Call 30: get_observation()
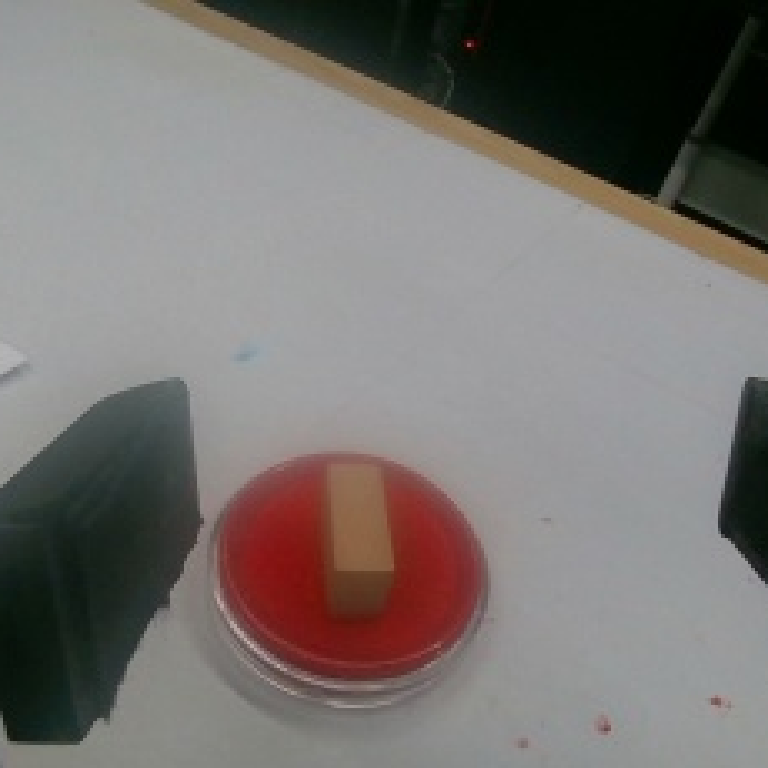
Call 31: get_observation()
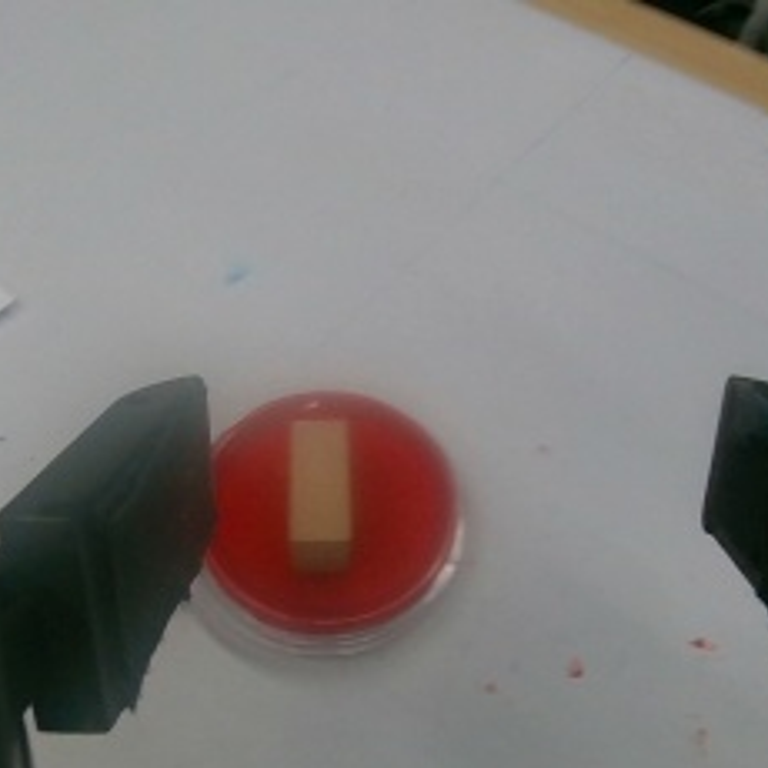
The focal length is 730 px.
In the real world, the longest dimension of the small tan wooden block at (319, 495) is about 3.9 cm.
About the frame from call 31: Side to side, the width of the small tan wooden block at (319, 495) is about 1.5 cm.
